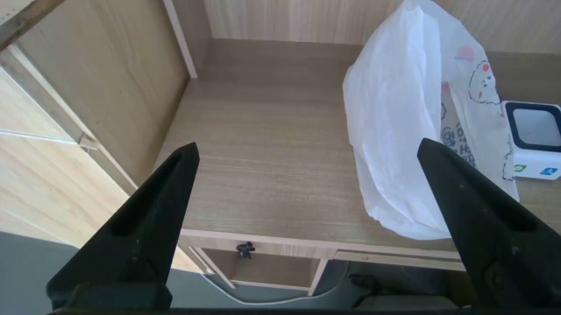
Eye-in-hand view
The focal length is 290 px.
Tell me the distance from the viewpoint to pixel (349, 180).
Around 471mm.
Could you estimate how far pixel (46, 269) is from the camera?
Pixel (46, 269) sits about 1110mm away.
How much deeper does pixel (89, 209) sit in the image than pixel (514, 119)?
My estimate is 153mm.
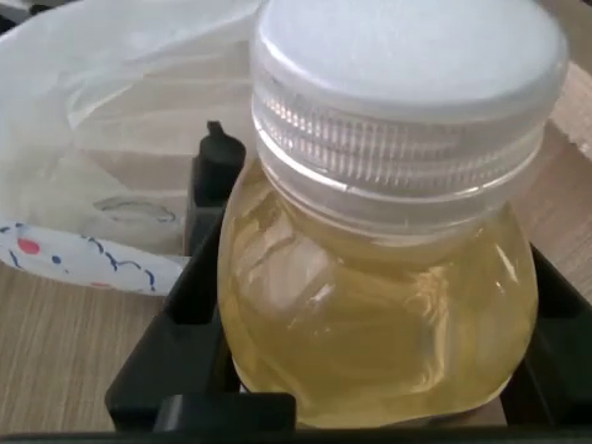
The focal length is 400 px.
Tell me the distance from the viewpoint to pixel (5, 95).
Around 273mm.
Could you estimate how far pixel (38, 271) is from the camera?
Pixel (38, 271) sits about 269mm away.
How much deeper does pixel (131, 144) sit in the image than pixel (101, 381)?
My estimate is 131mm.
